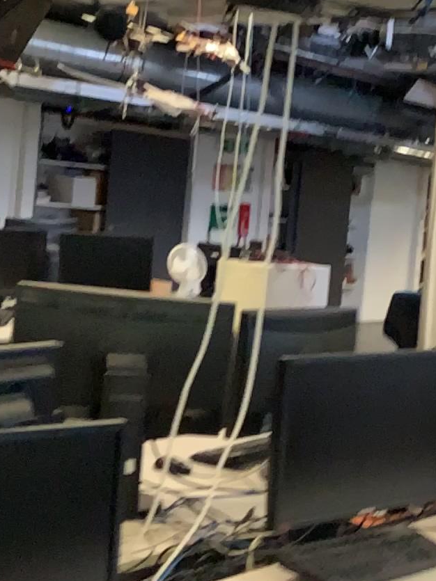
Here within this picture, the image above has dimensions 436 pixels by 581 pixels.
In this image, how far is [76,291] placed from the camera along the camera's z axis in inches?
116

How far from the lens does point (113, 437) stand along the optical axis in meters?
2.00

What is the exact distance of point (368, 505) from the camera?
2.52 metres

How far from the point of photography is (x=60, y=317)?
9.07ft

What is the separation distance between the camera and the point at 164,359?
2822 mm

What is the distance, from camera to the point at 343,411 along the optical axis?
2398 mm

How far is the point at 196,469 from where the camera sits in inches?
118
